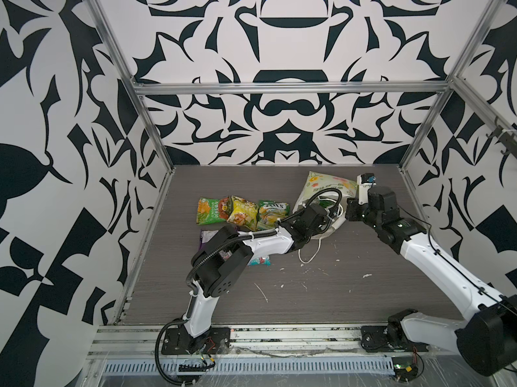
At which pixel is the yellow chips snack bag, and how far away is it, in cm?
(244, 213), 97.8 cm
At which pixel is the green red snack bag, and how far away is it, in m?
(210, 211), 1.024 m
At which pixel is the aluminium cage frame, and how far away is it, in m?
(485, 112), 0.766 m
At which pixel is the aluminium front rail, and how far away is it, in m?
(438, 341), 0.536 m
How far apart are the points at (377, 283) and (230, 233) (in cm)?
61.0
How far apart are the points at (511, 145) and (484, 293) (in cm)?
46.6
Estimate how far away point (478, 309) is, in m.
0.417
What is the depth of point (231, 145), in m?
1.187
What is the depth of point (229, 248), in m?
0.556
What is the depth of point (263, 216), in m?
1.007
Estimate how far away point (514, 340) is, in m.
0.421
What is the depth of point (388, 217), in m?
0.619
